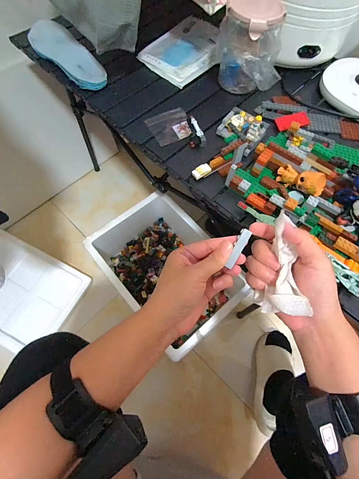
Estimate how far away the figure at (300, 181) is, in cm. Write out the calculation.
Endpoints: (276, 173), (325, 185)
Real size: about 8.4 cm
Size in pixels = sqrt((325 - 276)^2 + (185 - 173)^2) = 50 px
Focal length: about 250 px
Depth = focal length * real size / size in pixels = 250 * 8.4 / 50 = 42.0 cm
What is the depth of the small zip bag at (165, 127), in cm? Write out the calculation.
Endpoints: (148, 128), (186, 115)
Real size: about 8.2 cm
Size in pixels = sqrt((186 - 148)^2 + (128 - 115)^2) = 40 px
Depth = focal length * real size / size in pixels = 250 * 8.2 / 40 = 51.2 cm
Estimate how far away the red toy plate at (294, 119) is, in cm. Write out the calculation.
Endpoints: (275, 125), (308, 118)
Real size: about 6.9 cm
Size in pixels = sqrt((308 - 275)^2 + (125 - 118)^2) = 34 px
Depth = focal length * real size / size in pixels = 250 * 6.9 / 34 = 50.7 cm
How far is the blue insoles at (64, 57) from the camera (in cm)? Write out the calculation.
Endpoints: (34, 23), (101, 89)
Real size: about 21.2 cm
Size in pixels = sqrt((101 - 34)^2 + (89 - 23)^2) = 94 px
Depth = focal length * real size / size in pixels = 250 * 21.2 / 94 = 56.4 cm
